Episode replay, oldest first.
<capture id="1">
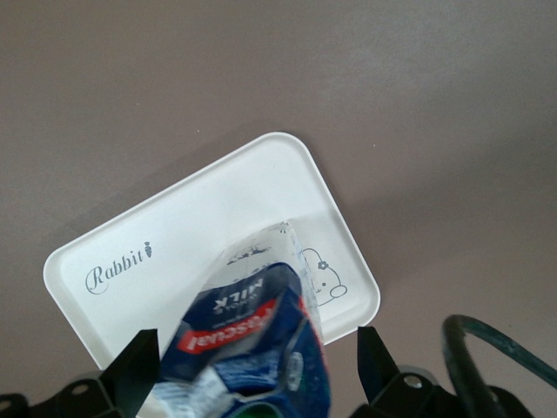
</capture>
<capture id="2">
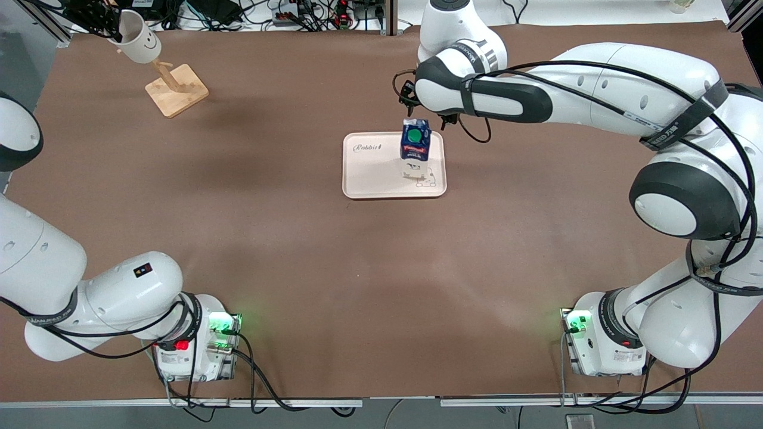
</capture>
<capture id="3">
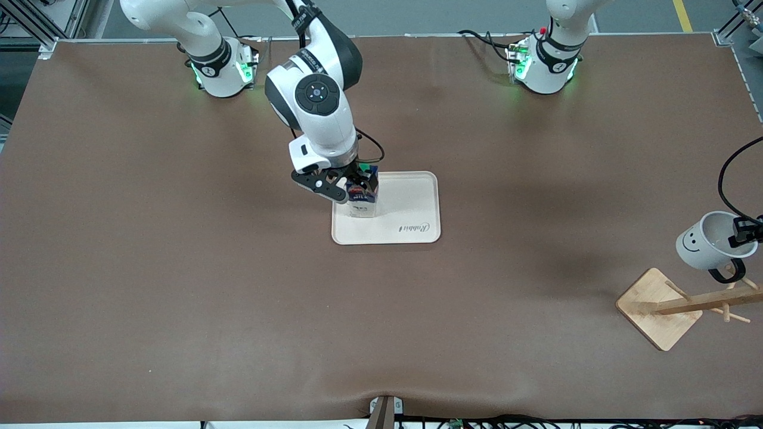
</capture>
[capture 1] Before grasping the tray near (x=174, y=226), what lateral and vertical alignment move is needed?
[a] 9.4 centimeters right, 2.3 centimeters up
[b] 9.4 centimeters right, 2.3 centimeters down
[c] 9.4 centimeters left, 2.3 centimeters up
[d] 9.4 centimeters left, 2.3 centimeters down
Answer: c
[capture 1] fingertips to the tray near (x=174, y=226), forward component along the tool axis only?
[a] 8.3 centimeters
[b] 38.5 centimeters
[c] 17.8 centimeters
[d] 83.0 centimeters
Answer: c
